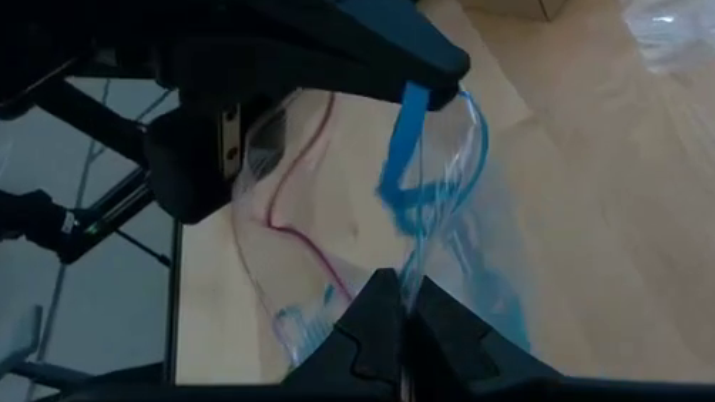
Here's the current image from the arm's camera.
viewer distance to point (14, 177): 3504 millimetres
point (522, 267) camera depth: 312 millimetres
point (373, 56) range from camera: 116 millimetres
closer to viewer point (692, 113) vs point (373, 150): point (692, 113)
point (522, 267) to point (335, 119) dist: 272 millimetres
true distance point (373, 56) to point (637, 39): 313 millimetres
